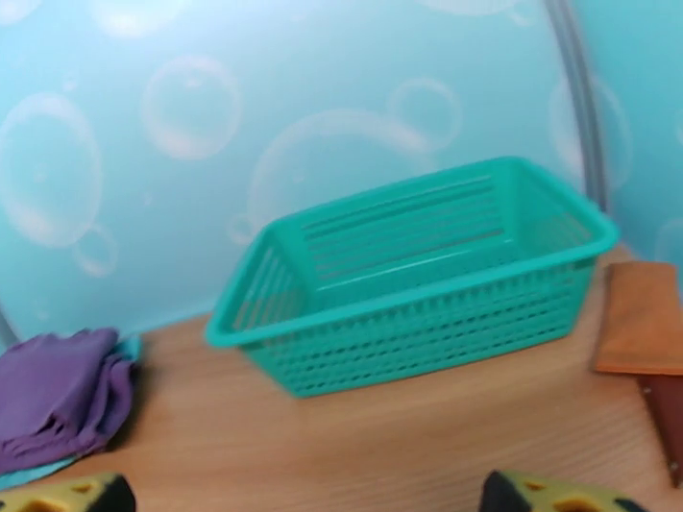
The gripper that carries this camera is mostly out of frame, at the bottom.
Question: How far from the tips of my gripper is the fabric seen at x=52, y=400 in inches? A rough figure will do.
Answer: 17 inches

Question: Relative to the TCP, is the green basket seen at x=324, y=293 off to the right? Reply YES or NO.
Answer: YES

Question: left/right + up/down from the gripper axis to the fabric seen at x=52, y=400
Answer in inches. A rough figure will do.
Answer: left: 12 inches, down: 8 inches

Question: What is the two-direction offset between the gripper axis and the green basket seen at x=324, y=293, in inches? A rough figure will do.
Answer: right: 1 inch, down: 6 inches

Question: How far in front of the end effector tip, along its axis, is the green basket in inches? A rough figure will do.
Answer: 16 inches

